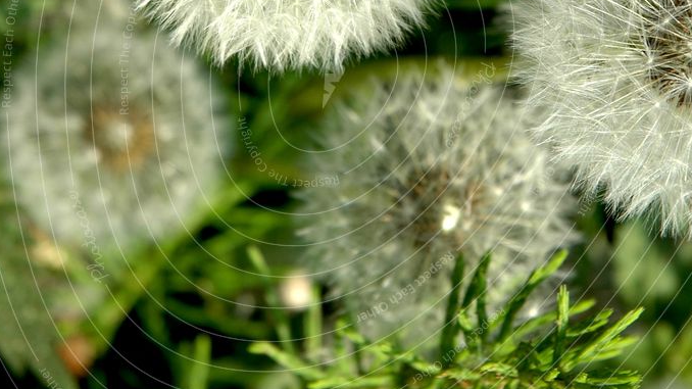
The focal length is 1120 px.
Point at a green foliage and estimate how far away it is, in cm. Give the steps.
Location: (481, 381)
Opposite edges: (254, 350), (640, 375)
Size in the image = √((640 − 254)² + (375 − 350)²) = 387 px
True size ≈ 5.3 cm
Distance = focal length × true size / size in the image = 1120 × 5.3 / 387 = 15.3 cm
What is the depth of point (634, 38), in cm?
14.2
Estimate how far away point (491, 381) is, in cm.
15.3
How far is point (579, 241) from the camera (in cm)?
17.0
